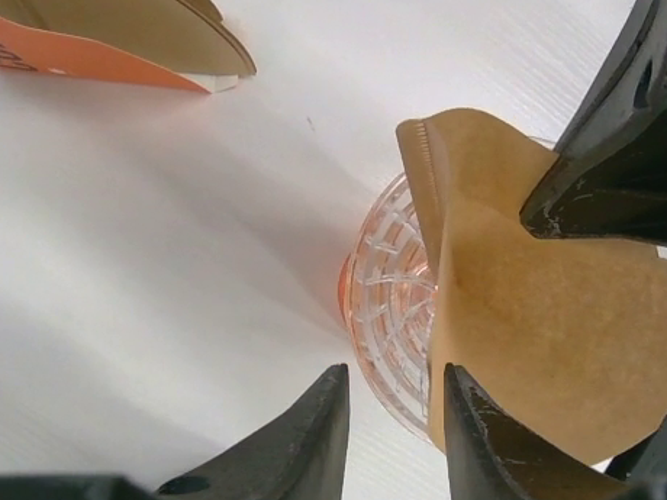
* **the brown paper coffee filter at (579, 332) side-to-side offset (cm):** right by 5.9
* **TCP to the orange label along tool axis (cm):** 20.8
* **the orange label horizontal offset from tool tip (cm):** left by 20.3
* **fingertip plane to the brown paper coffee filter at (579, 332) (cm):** 2.8
